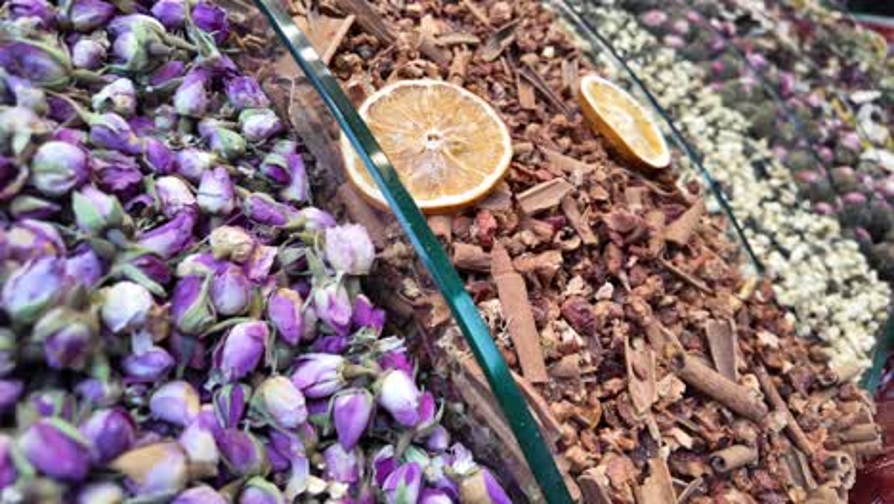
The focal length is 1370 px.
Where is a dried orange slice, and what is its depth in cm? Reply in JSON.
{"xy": [434, 144], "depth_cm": 48.9}
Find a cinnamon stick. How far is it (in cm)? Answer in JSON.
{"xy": [518, 315], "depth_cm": 46.2}
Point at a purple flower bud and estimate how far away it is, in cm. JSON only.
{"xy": [155, 468], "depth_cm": 35.3}
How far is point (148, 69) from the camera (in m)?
0.445
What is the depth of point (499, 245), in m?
0.481
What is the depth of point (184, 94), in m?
0.439
